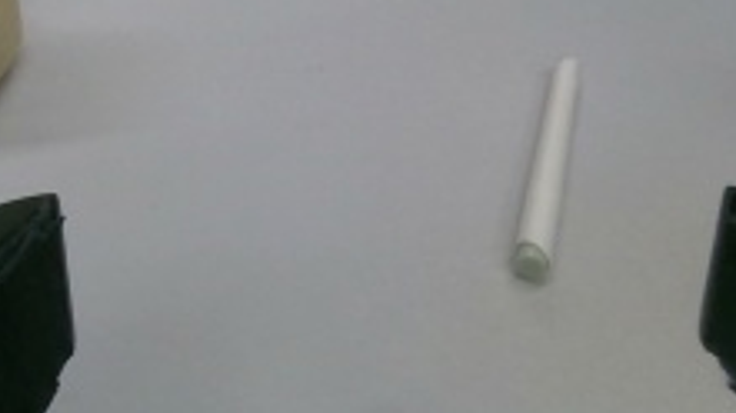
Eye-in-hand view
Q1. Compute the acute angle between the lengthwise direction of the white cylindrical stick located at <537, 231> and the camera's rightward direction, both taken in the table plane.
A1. 73 degrees.

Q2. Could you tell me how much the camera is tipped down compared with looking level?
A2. 41 degrees.

